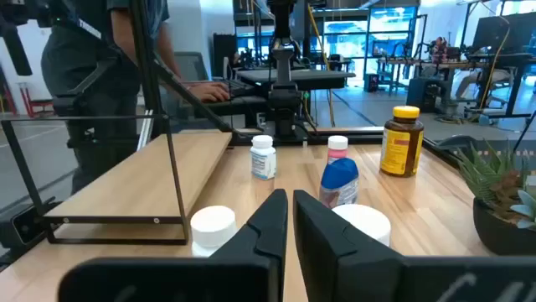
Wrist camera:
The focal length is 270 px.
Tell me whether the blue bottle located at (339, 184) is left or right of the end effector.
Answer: Right
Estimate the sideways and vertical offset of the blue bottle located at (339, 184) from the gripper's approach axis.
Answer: 0.091 meters to the right, 0.115 meters down
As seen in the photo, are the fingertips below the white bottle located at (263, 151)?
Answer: Yes
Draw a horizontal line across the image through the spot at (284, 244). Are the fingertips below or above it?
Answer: Above
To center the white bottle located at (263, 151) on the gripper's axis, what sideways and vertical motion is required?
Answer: 0.016 meters to the left, 0.130 meters down
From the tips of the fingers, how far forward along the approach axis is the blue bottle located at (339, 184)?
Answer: ~0.242 meters
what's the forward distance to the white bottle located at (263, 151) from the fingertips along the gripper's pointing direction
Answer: ~0.414 meters
